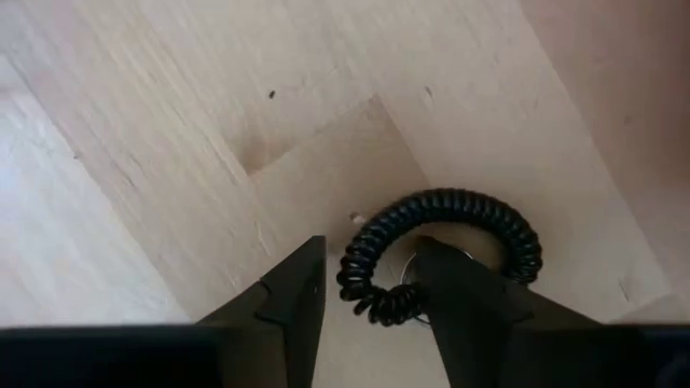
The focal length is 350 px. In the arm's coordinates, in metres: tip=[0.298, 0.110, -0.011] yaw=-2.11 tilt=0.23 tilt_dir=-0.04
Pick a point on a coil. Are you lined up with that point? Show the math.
Coil: at (367, 282)
Where the gripper would land: (377, 252)
Offset right in the image: about -0.003 m
Offset up in the image: about -0.007 m
Image right, in the arm's axes = (cos(yaw), sin(yaw)) = (cos(-2.11), sin(-2.11)) = (-0.513, -0.858)
Image up, in the arm's axes = (-sin(yaw), cos(yaw)) = (0.858, -0.513)
Move = offset right * image right + offset up * image up = -0.003 * (-0.513, -0.858) + (-0.007) * (0.858, -0.513) = (-0.004, 0.006) m
Goal = tip + move = (0.298, 0.110) + (-0.004, 0.006) = (0.294, 0.116) m
Length of the move = sqrt((-0.004)^2 + 0.006^2) = 0.007 m
Lined up (within 0.02 m)? 0.007 < 0.02, so yes
